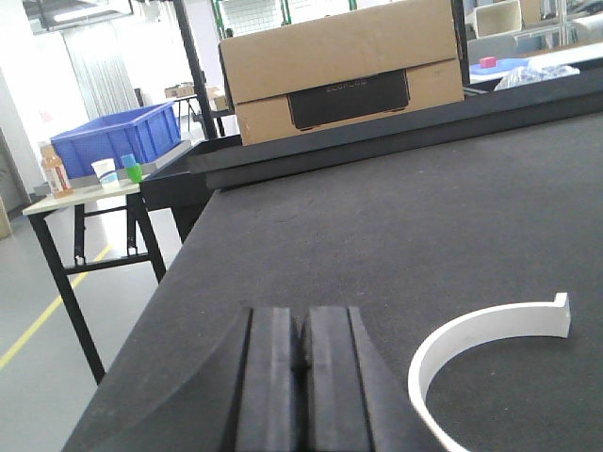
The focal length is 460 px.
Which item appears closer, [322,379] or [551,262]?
[322,379]

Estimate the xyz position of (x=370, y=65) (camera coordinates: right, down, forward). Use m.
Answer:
(0.159, -0.276, 0.923)

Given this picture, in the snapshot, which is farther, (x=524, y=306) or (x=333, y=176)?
(x=333, y=176)

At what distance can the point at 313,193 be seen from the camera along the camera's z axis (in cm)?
81.8

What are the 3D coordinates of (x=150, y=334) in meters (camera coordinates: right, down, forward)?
(-0.145, 0.135, 0.487)

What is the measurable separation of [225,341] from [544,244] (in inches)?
18.63

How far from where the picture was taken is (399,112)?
37.20 inches

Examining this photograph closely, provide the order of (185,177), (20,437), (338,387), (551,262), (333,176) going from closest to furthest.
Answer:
1. (338,387)
2. (551,262)
3. (333,176)
4. (185,177)
5. (20,437)

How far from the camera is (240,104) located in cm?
94.7

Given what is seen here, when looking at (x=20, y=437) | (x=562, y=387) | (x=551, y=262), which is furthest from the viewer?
(x=20, y=437)

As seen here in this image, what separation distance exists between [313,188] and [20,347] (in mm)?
1901

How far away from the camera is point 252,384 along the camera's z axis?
8.1 cm

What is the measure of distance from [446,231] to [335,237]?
13.8 cm

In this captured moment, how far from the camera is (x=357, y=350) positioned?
0.09 m

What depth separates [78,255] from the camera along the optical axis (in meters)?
1.50

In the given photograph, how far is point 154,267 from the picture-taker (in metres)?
1.49

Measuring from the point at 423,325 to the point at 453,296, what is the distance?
0.167 ft

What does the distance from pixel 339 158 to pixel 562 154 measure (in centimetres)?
39.5

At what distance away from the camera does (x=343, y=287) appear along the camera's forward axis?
1.592 ft

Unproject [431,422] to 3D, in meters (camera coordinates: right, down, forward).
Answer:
(0.088, 0.136, 0.294)

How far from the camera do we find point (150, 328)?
0.50 meters

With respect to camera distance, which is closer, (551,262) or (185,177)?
(551,262)

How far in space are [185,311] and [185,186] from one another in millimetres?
880
